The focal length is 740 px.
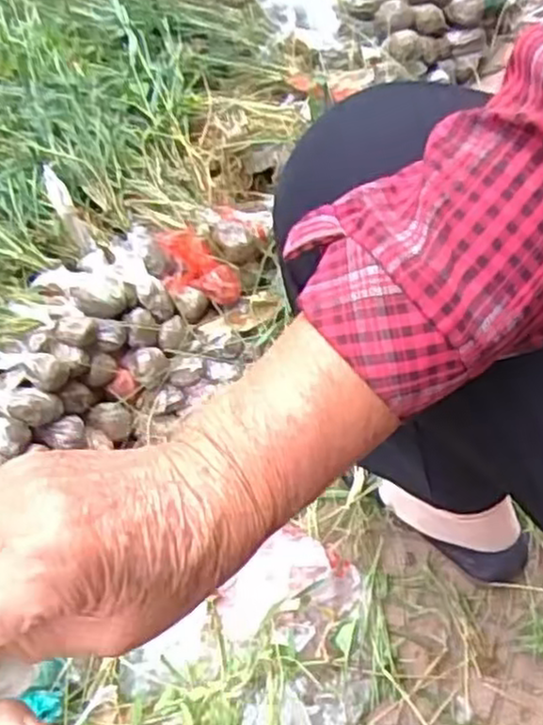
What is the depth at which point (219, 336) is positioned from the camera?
0.80m

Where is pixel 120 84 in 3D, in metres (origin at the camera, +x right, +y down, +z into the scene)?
(-0.192, -0.355, 0.972)

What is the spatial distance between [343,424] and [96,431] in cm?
52.0

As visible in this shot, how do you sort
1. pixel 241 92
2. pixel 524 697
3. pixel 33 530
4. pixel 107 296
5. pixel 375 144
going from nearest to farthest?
pixel 33 530
pixel 375 144
pixel 524 697
pixel 107 296
pixel 241 92

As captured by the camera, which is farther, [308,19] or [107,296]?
[308,19]

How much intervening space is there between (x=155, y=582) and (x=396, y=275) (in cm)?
14.7

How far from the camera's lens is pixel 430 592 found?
0.72m

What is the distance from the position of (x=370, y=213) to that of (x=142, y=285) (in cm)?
51.9

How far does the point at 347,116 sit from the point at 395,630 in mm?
500

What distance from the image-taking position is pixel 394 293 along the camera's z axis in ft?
0.97

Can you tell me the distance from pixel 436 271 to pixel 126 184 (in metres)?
0.62

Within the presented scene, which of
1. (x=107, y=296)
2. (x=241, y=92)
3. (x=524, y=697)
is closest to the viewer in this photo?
(x=524, y=697)

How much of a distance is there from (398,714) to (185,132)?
683 mm

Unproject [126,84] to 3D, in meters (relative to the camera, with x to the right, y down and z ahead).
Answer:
(-0.185, -0.355, 0.970)

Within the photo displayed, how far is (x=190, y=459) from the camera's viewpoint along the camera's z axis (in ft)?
0.93

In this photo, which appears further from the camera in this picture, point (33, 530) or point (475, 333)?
point (475, 333)

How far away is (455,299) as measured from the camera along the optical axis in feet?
0.95

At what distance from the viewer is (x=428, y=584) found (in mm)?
725

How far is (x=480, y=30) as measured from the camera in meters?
1.06

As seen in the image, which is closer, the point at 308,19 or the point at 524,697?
the point at 524,697

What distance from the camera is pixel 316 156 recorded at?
1.350ft

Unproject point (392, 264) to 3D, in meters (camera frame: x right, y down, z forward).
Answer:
(0.048, -0.039, 0.297)

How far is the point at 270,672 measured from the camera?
677mm
